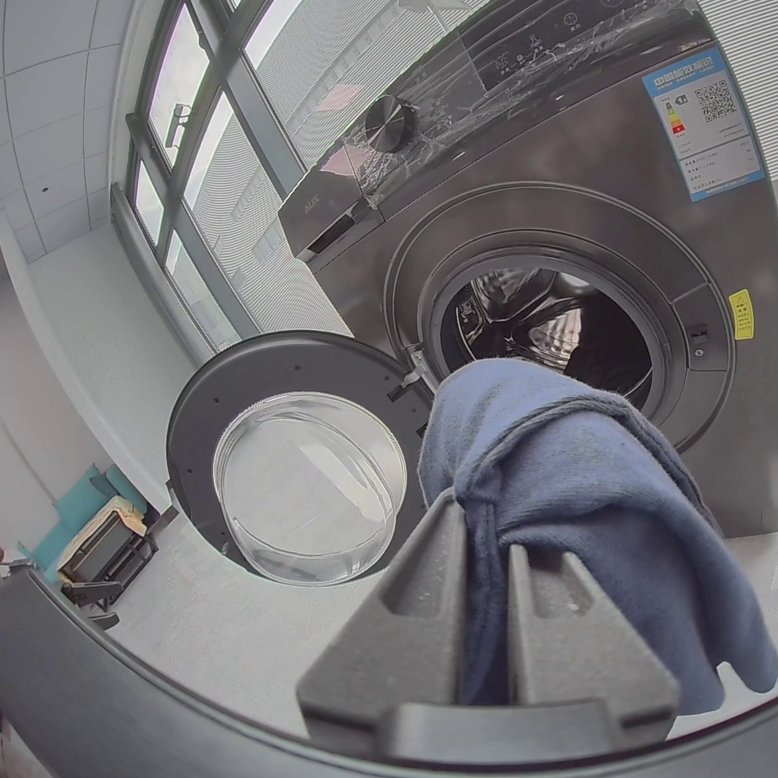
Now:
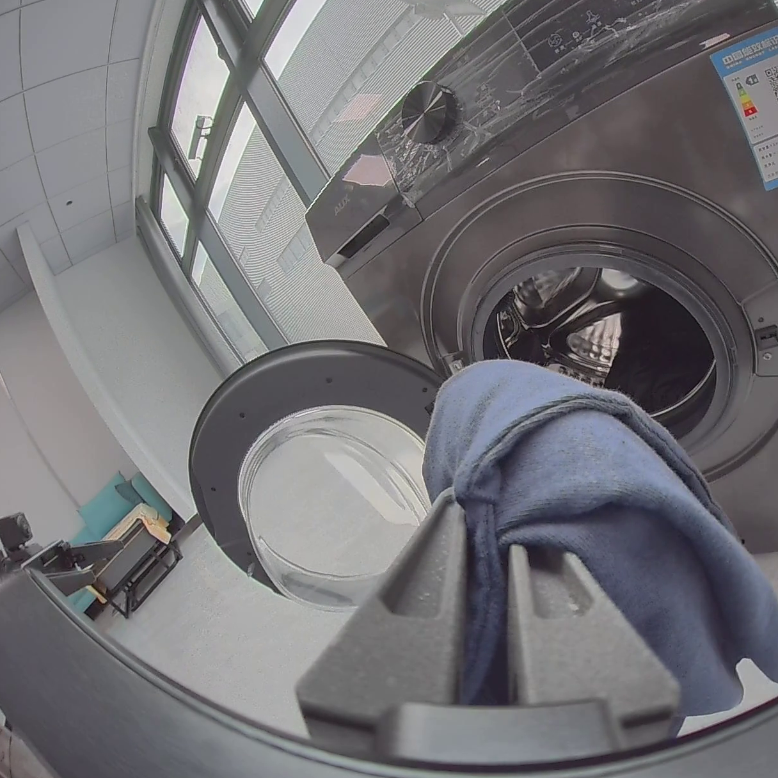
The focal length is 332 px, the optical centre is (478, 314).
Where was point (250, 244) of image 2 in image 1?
[225, 234]
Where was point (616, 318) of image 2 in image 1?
[576, 313]
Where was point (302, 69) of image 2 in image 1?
[283, 58]
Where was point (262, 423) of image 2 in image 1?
[236, 407]
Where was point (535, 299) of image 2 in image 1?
[499, 295]
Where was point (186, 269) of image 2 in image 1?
[160, 258]
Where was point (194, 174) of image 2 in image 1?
[170, 162]
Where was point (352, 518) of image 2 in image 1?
[319, 498]
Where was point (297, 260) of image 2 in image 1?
[272, 250]
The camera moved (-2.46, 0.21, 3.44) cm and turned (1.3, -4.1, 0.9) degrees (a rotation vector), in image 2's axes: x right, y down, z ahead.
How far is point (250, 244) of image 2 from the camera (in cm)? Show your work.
In image 1: (225, 234)
Lens distortion: too large to triangulate
Depth by eye ≈ 200.3 cm
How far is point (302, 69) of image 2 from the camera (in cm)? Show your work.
In image 1: (283, 58)
Lens distortion: too large to triangulate
Depth by eye ≈ 117.6 cm
